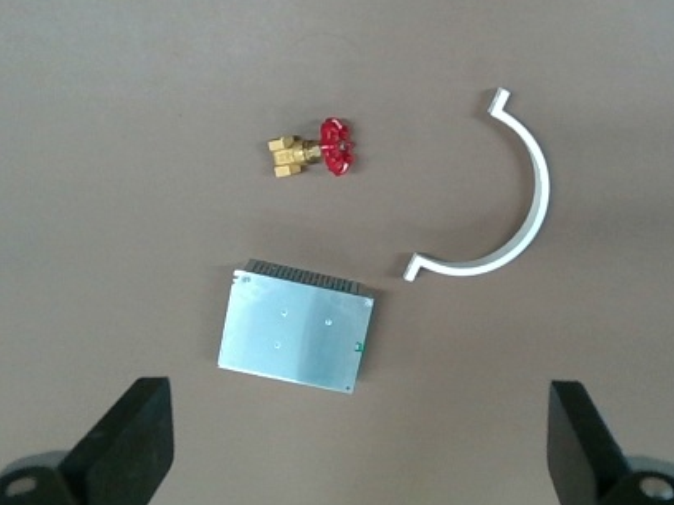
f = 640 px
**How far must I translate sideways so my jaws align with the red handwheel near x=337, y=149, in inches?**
1.8 inches to the left

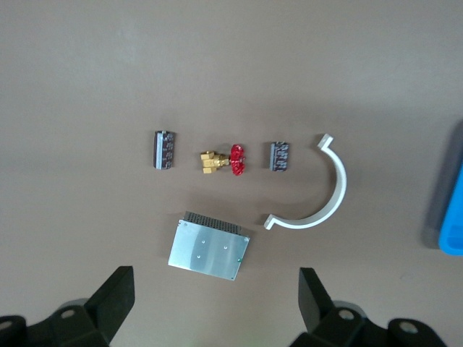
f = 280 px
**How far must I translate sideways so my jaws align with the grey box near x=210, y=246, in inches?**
1.3 inches to the left

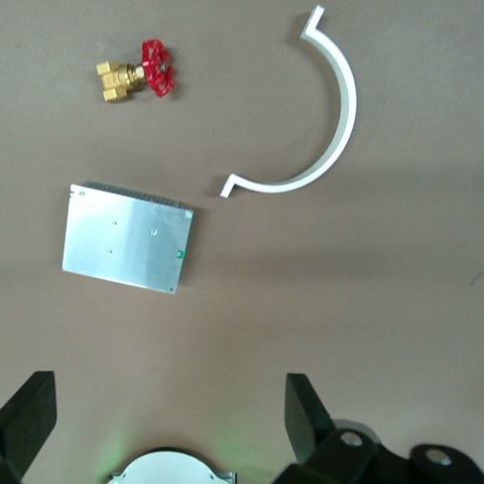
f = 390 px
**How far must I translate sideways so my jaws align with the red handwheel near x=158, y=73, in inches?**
0.9 inches to the left

